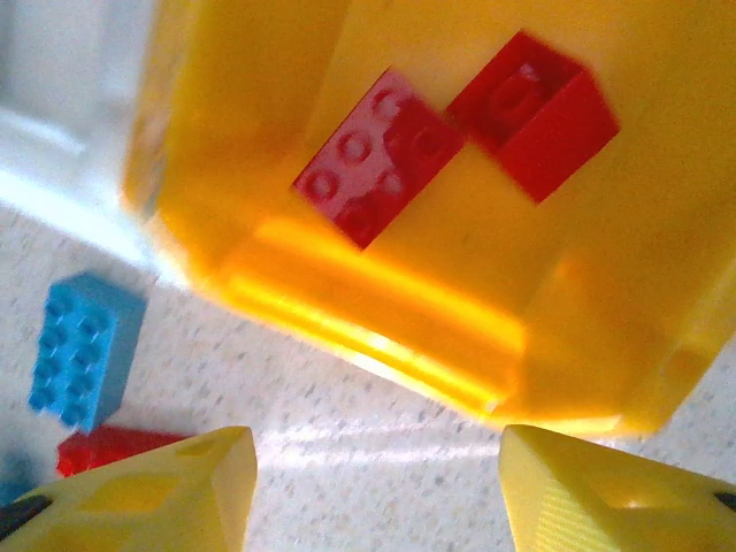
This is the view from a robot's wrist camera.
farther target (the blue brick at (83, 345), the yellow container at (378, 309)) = the blue brick
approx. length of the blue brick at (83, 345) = 6.7 cm
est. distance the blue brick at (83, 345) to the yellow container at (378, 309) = 12.8 cm
